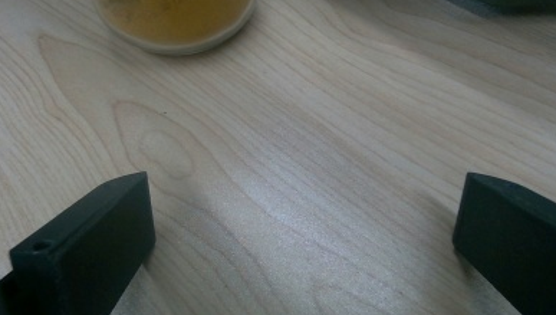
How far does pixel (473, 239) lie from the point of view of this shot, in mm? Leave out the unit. 72
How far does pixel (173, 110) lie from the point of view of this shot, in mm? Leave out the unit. 108
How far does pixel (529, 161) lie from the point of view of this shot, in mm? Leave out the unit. 97
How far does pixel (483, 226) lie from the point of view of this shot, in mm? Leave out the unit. 69
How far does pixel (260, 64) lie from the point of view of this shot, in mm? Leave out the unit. 117
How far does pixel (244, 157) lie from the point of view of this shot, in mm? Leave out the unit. 98
